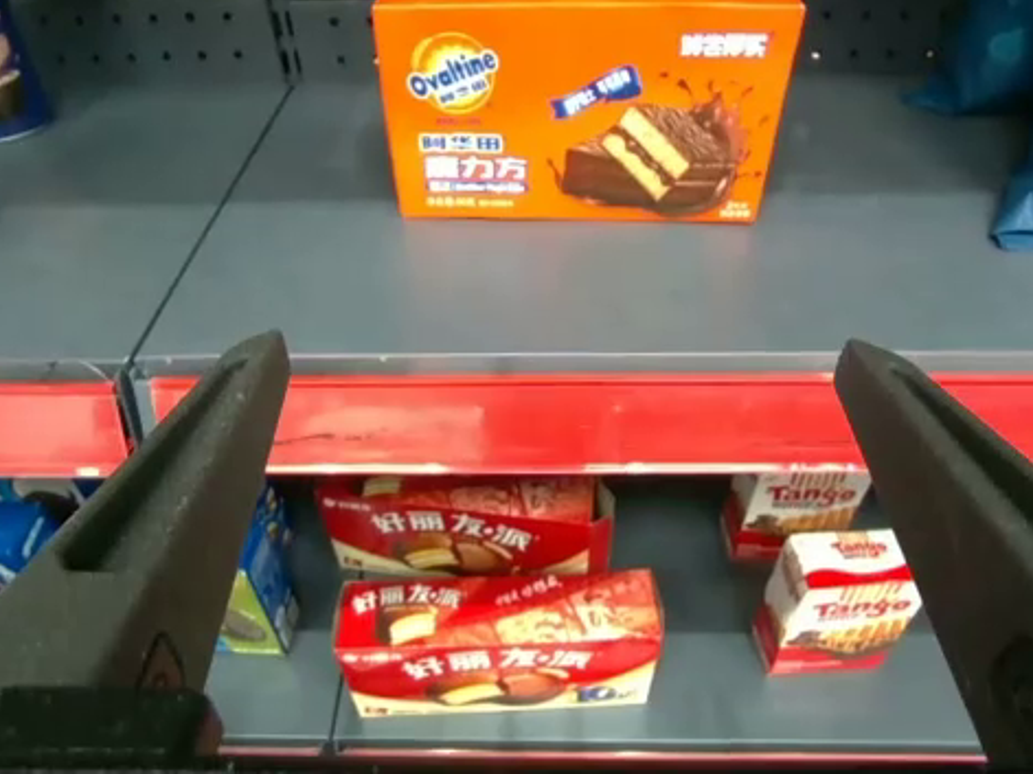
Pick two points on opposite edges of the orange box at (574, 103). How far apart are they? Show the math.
Physical size ≈ 18.4 cm
Edge pixels: (384, 103), (781, 103)
Size in the image = 781 - 384 = 397 px
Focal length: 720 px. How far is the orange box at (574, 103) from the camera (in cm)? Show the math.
Distance = focal length · physical size / size in the image = 720 · 18.4 / 397 = 33.4 cm
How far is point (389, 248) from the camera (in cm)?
34.7
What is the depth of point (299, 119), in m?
0.454
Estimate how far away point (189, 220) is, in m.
0.368
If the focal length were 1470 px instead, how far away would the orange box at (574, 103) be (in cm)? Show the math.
Distance = focal length · physical size / size in the image = 1470 · 18.4 / 397 = 68.1 cm
